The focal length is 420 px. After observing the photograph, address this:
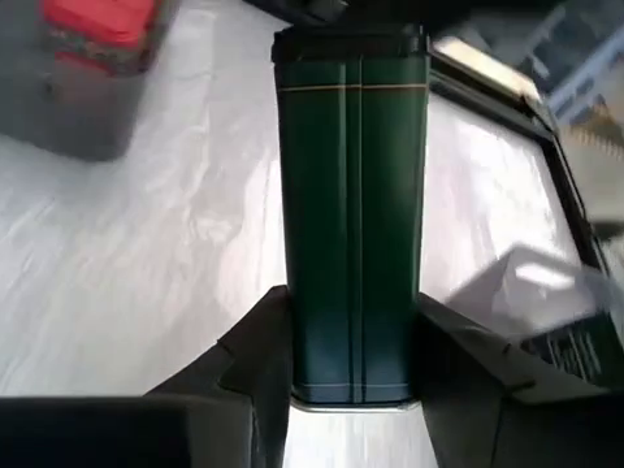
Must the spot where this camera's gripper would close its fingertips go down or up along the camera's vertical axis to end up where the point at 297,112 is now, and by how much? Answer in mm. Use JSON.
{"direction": "up", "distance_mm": 44}

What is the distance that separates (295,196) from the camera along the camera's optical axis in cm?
9.1

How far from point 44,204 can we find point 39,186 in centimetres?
1.4

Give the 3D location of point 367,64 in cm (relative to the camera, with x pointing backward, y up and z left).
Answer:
(-8.4, 3.4, -1.1)

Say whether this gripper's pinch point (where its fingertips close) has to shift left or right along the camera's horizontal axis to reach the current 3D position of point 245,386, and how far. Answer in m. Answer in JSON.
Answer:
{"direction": "left", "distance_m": 0.020}

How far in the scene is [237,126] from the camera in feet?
1.225

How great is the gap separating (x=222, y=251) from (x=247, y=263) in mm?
19

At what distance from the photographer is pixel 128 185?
0.959 feet

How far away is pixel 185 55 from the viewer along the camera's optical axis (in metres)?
0.393

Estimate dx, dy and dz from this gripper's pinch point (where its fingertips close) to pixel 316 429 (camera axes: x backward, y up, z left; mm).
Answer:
(-152, -103, 7)

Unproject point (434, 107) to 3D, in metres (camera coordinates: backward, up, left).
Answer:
(-0.563, 0.169, -0.164)

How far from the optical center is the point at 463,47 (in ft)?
2.222

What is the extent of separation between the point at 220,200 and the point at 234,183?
0.023 meters

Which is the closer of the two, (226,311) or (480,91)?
(226,311)

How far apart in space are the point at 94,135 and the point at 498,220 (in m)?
0.418

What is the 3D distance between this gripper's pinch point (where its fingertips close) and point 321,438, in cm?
18.4

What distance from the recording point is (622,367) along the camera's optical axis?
0.290m

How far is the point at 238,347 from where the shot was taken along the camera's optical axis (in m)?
0.073

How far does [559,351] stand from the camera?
0.917 ft

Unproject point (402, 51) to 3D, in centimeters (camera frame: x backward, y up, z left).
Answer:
(-8.3, 3.6, -1.8)

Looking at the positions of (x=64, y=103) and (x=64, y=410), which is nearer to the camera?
(x=64, y=410)

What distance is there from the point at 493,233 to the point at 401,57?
0.426 meters

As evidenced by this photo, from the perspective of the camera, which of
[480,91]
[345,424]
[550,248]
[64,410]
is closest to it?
[64,410]

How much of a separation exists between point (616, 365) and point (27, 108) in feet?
1.384

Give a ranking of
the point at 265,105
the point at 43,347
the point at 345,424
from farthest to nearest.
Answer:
1. the point at 265,105
2. the point at 345,424
3. the point at 43,347

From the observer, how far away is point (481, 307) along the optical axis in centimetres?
30.5

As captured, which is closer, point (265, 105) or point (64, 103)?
point (64, 103)
